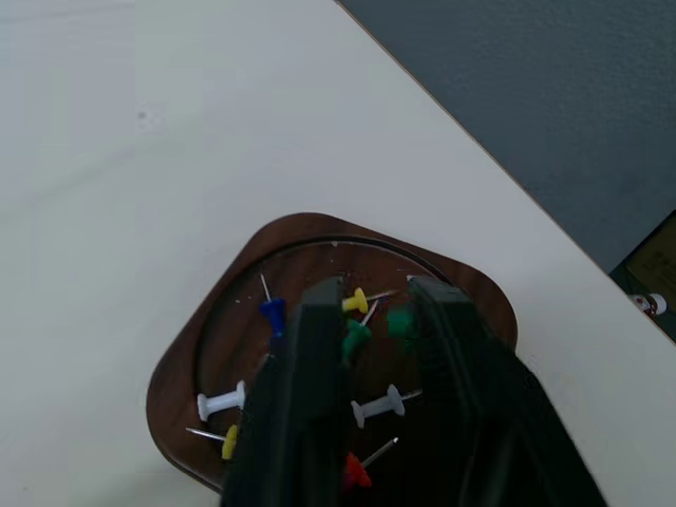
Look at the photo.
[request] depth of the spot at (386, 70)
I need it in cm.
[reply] 25.1
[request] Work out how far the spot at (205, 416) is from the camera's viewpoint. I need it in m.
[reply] 0.121
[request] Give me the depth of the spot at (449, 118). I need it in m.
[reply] 0.227
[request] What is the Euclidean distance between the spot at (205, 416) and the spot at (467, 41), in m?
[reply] 0.484
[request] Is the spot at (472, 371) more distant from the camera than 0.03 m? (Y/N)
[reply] Y
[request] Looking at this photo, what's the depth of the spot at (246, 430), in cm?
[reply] 6.2
